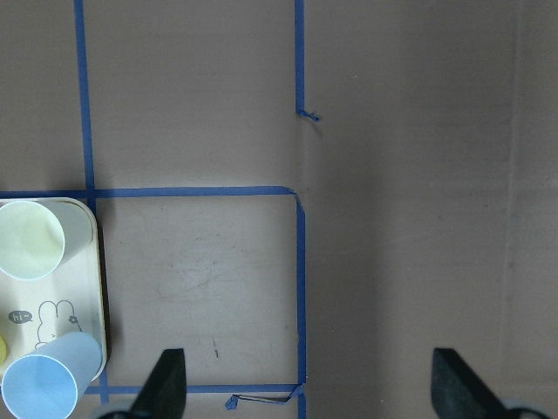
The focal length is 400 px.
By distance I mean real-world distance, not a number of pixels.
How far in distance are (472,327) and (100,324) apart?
43.6 cm

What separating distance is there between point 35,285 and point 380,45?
480mm

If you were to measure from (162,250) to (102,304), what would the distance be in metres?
0.10

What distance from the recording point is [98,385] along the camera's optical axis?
489 millimetres

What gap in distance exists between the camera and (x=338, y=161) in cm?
45.5

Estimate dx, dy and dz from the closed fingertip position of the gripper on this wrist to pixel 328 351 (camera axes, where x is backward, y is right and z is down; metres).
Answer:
(-0.321, 0.044, 0.109)

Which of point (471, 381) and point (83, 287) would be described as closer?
point (471, 381)

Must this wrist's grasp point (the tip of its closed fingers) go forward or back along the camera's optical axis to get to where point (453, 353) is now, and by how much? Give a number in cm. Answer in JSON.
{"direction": "back", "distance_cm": 2.2}

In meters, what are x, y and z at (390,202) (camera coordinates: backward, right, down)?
(-0.461, 0.124, -0.009)

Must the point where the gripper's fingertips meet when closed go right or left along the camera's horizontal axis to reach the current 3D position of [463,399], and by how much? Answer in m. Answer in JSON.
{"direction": "right", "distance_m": 0.042}

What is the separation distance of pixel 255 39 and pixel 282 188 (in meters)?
0.16

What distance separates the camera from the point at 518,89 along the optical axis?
1.465 feet

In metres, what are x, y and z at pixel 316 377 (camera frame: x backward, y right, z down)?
(-0.486, 0.042, 0.200)

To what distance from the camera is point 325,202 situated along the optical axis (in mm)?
461

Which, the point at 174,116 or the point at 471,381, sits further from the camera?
the point at 174,116

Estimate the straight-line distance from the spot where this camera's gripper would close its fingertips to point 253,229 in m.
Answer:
0.31

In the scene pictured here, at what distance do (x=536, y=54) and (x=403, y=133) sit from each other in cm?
16.8

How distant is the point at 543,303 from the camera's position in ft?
1.56

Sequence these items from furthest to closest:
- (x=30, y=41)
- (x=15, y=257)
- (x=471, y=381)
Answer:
(x=30, y=41)
(x=15, y=257)
(x=471, y=381)

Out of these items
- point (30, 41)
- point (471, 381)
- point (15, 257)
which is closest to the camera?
point (471, 381)

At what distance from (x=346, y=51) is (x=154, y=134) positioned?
23.1cm

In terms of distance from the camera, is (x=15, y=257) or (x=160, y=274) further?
(x=160, y=274)

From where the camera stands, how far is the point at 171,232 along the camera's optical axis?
466mm

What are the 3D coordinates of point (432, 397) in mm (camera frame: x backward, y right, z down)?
(-146, 55, 67)

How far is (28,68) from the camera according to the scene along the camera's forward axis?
0.44m

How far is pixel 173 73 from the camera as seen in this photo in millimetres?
445

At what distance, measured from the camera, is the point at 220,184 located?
0.46 meters
